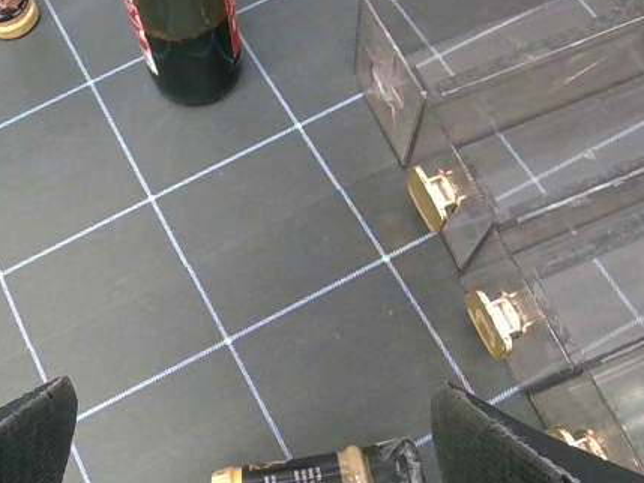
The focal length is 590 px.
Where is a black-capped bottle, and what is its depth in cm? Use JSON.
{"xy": [180, 8], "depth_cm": 31.9}
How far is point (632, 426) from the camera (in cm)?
32.2
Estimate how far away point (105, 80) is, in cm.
40.9
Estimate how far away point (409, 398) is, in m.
0.335
